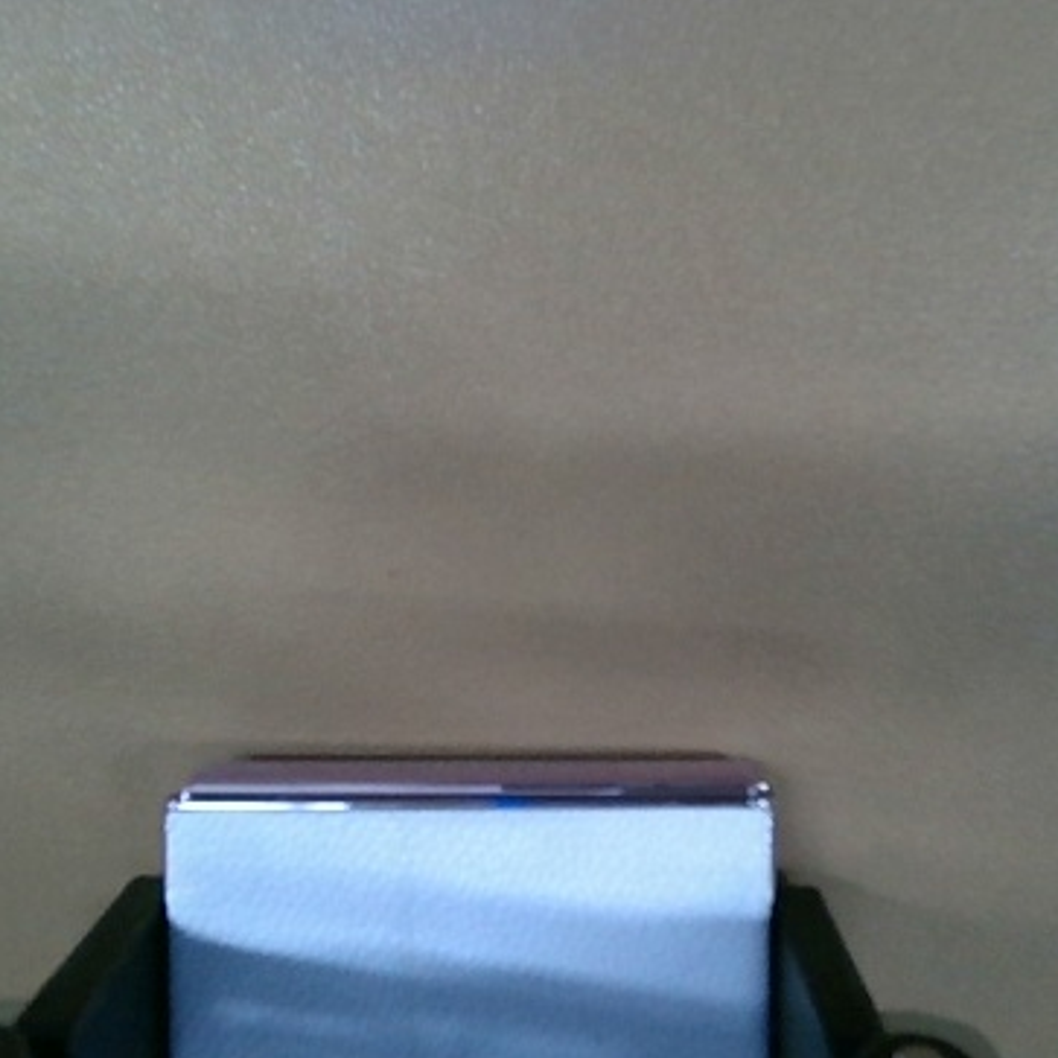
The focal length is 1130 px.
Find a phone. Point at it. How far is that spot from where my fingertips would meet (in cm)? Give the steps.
Where the fingertips would meet: at (486, 925), depth ≈ 16.4 cm
Phone: at (473, 977), depth ≈ 13.4 cm
Forward = object depth - fingertip depth = 13.4 - 16.4 = -3.0 cm
Right of the fingertips ≈ 0.0 cm
Down from the fingertips ≈ -0.5 cm
Total distance = √(forward² + right² + down²) = √((-3.0)² + 0.0² + (-0.5)²) = 3.0 cm
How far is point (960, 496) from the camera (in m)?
0.14
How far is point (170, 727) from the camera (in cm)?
14.9
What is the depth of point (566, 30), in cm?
13.4
